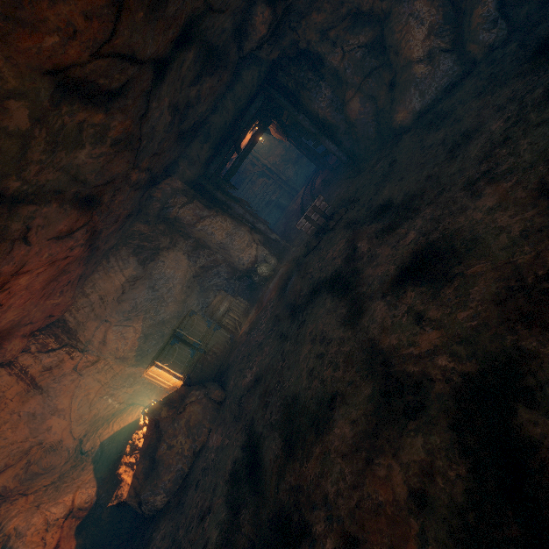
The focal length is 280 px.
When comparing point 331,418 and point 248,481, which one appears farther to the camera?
point 248,481

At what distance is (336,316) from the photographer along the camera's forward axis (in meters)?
4.86

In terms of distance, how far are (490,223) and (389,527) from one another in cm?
319

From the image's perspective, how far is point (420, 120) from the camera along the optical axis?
7.36m

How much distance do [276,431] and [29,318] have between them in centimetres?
720

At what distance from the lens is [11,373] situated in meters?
7.47

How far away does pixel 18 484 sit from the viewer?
288 inches

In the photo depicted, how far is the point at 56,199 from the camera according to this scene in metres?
4.97

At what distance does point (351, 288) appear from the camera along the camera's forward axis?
16.8 ft

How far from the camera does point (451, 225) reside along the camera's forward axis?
3.81 metres

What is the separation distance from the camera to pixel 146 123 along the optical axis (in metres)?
5.58

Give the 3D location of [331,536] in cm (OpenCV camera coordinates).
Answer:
(51, 234, 249)

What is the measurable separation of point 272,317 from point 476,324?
5.62m

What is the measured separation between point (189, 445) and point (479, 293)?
6.54 meters

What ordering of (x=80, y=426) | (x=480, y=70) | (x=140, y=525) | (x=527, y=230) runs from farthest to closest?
1. (x=80, y=426)
2. (x=140, y=525)
3. (x=480, y=70)
4. (x=527, y=230)

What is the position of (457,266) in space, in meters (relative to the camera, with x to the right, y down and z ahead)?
(2.15, -0.10, 3.29)

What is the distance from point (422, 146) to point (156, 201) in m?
8.35

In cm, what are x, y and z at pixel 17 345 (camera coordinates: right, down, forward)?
(-669, 184, 735)

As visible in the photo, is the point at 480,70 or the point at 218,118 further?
the point at 218,118

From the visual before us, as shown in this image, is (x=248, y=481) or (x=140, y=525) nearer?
(x=248, y=481)

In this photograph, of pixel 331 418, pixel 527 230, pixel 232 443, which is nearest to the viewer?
pixel 527 230

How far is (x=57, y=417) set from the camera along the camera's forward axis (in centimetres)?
859

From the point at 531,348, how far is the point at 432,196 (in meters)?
3.16
